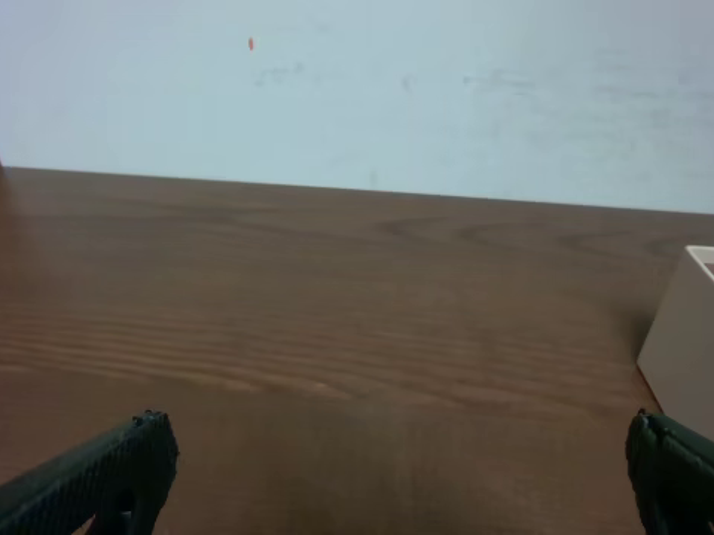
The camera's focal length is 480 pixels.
### Please tell me the depth of the surface at (332, 61) as seen from the camera.
Roughly 0.534m from the viewpoint.

### Please tell me the depth of the surface at (115, 302) as seen from the camera.
Roughly 0.413m from the viewpoint.

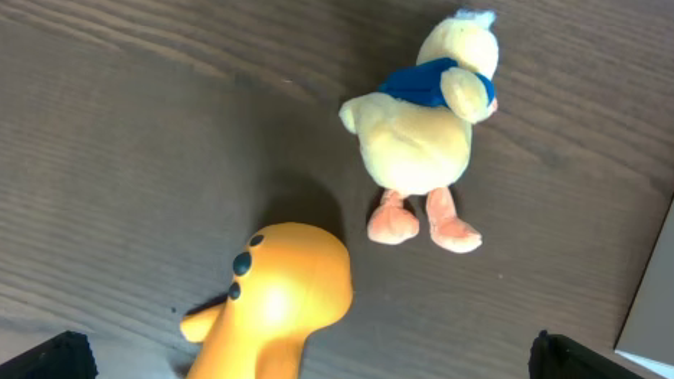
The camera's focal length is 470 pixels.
### Please tell me the depth of the surface at (481, 219) as seen from the camera.
Roughly 0.323m from the viewpoint.

### Please tell me the depth of the surface at (316, 337) as seen from the camera.
Roughly 0.298m from the viewpoint.

